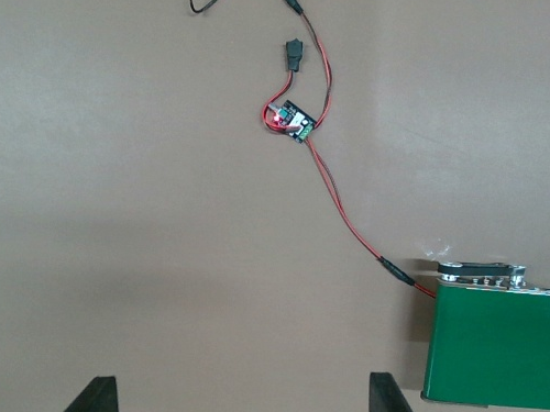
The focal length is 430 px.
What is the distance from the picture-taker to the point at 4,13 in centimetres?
56.1

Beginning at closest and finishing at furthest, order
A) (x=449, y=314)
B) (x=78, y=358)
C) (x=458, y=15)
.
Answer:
(x=449, y=314) → (x=458, y=15) → (x=78, y=358)

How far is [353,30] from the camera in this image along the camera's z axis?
561mm

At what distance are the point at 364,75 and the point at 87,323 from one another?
0.512m

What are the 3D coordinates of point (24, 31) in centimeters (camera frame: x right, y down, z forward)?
(-32.8, -22.9, 56.2)

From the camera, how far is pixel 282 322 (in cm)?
59.2

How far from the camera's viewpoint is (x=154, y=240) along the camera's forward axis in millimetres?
584

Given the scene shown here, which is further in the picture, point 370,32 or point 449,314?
point 370,32

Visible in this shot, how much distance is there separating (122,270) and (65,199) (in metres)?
0.125

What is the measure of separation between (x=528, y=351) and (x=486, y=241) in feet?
0.486

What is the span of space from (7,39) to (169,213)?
31.2 centimetres

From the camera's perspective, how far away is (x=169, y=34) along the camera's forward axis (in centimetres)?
56.2

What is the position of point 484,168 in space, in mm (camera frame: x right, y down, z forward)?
(282, -50, 574)

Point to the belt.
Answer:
(476, 270)

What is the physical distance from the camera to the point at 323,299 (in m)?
0.590

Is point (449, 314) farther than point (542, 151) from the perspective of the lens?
No

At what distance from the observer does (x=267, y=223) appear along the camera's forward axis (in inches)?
22.91

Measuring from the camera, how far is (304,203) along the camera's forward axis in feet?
1.901
